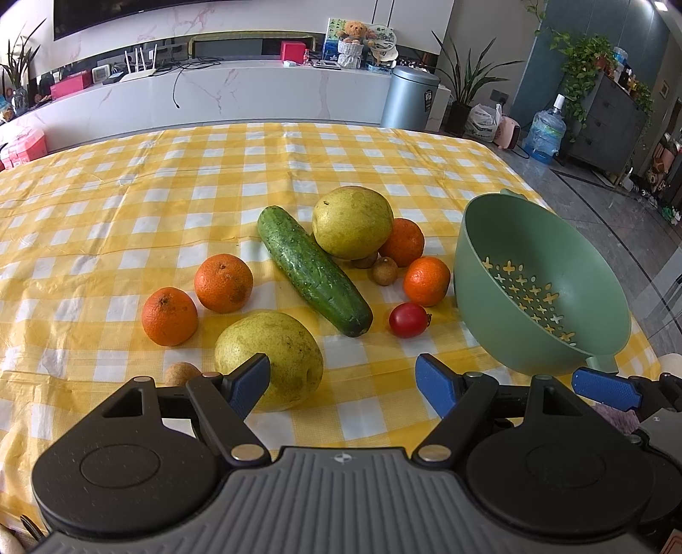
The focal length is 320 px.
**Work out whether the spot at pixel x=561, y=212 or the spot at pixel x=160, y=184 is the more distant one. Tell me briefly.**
Probably the spot at pixel x=561, y=212.

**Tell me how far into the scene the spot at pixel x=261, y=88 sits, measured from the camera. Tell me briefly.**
Estimated at 138.2 cm.

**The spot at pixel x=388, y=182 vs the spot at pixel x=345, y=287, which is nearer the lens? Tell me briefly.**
The nearer one is the spot at pixel x=345, y=287.

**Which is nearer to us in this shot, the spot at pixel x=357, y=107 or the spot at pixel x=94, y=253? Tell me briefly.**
The spot at pixel x=94, y=253 is closer.

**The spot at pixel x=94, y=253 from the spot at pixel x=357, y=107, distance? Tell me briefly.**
Estimated: 166.3 cm.

